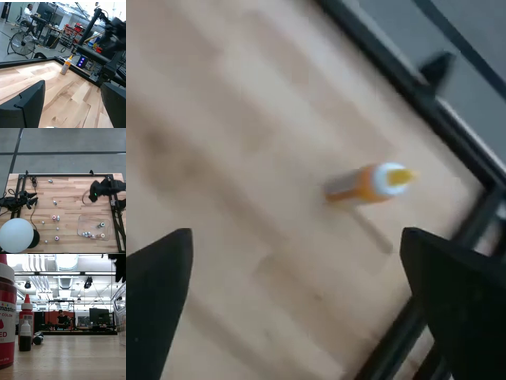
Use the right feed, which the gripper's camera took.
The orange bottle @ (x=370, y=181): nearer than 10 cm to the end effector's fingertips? no
